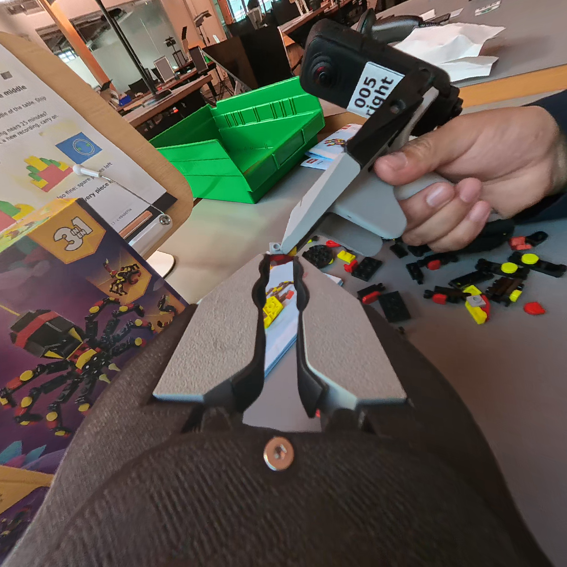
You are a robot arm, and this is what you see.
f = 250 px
the grey tabletop located at (467, 384) distance to camera:
14 centimetres.
camera range to the point at (541, 390):
13 centimetres.
the point at (340, 386) camera distance:
7 centimetres.
the point at (162, 144) distance from lens:
50 centimetres.
the point at (239, 304) distance from lens:
9 centimetres.
estimated 3D distance, the grey tabletop located at (467, 384) to the point at (541, 390):
3 centimetres.
